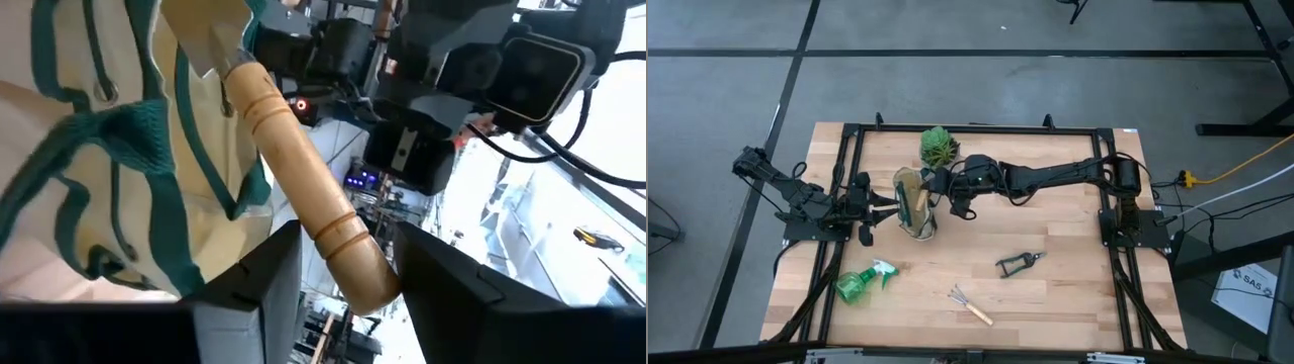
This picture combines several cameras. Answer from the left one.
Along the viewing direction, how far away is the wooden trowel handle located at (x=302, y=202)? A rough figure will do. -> 10 cm.
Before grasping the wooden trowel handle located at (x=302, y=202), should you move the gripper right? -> Nope.
